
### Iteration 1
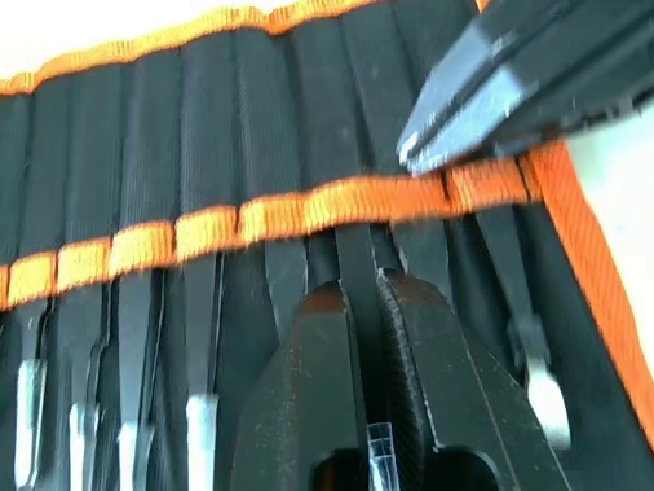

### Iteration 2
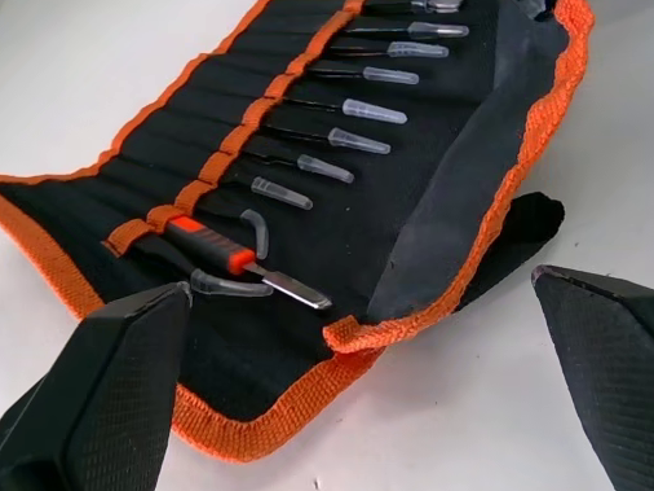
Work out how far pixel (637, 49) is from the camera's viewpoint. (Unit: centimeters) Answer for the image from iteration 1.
8.3

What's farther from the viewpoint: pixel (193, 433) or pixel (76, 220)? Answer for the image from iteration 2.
pixel (76, 220)

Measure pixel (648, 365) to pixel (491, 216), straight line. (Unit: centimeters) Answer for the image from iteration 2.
6.8

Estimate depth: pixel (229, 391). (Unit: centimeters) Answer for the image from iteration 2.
13.6

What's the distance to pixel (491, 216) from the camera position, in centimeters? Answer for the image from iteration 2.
13.4

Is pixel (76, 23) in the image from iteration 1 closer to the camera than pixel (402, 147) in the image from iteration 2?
Yes

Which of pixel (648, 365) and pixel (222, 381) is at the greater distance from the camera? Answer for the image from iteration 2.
pixel (222, 381)

